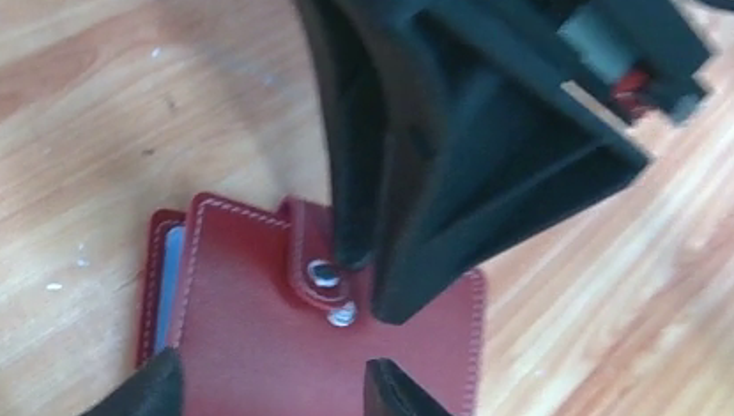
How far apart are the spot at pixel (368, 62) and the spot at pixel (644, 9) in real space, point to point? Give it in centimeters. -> 6.2 centimeters
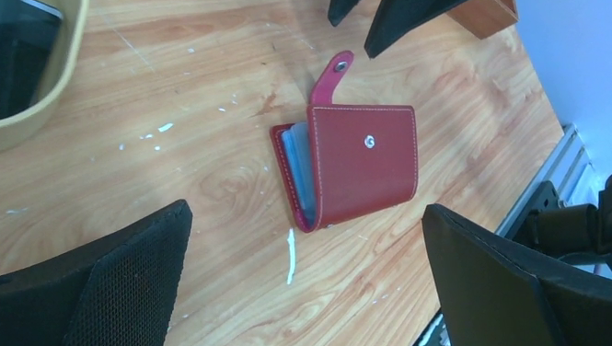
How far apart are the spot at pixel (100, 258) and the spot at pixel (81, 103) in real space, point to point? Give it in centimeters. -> 13.3 centimeters
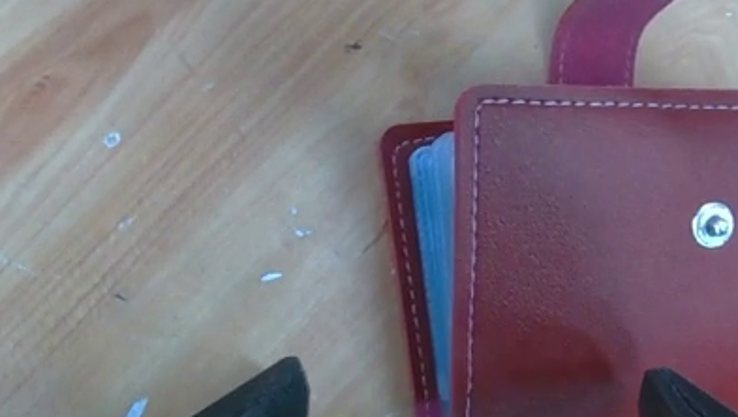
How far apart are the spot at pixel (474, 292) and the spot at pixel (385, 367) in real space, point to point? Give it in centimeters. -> 3.6 centimeters
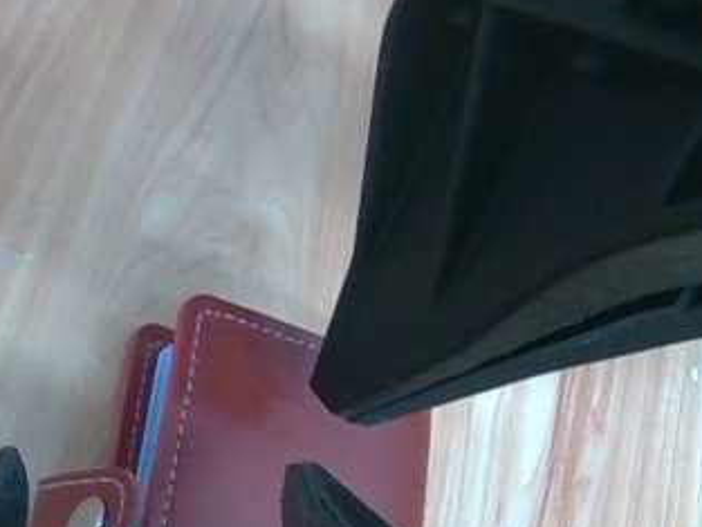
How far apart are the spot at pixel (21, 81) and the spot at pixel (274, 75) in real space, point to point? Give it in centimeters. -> 7.1 centimeters
